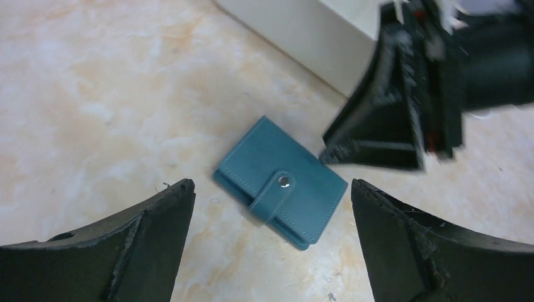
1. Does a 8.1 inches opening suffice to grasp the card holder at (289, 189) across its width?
Yes
